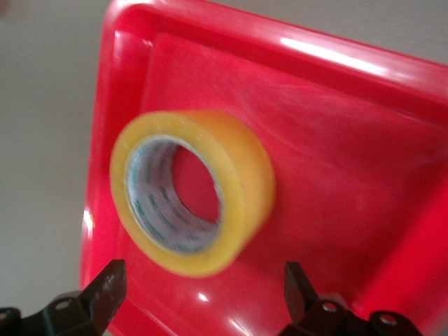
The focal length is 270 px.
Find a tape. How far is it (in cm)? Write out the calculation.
Position in the image: (189, 245)
Endpoints: (190, 111), (195, 277)
Span in pixels = √((195 − 190)² + (277 − 111)²) = 166 px
Physical span ≈ 10.7 cm
Depth = focal length × physical span ÷ span in pixels = 270 × 10.7 ÷ 166 = 17.4 cm
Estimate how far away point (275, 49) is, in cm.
14.5
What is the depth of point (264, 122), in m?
0.183
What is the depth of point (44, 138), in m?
0.323
